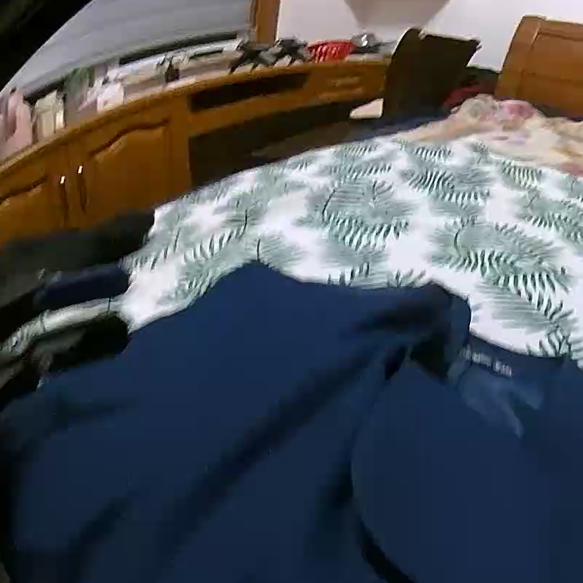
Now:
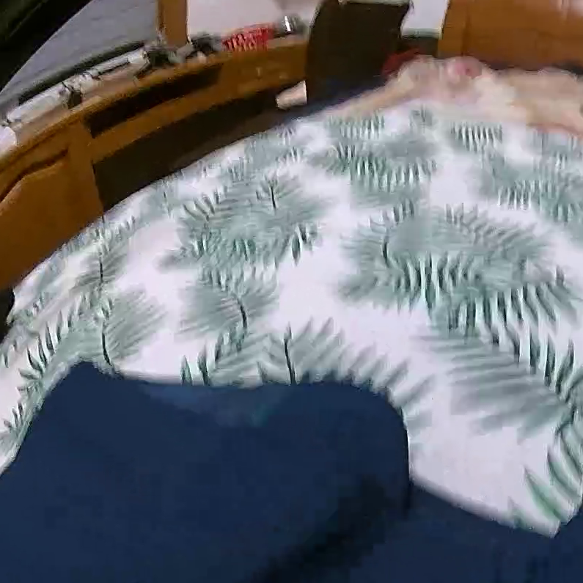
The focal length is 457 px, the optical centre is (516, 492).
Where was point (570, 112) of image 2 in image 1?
out of view
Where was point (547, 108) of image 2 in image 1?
out of view
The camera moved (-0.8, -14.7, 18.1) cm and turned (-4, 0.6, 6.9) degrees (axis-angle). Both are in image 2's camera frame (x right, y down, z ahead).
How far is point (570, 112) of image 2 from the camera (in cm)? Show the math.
Match in image 1: out of view, so can't triangulate
Estimated depth ≈ 80.8 cm
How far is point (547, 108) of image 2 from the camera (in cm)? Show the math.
Match in image 1: out of view, so can't triangulate
Estimated depth ≈ 78.4 cm
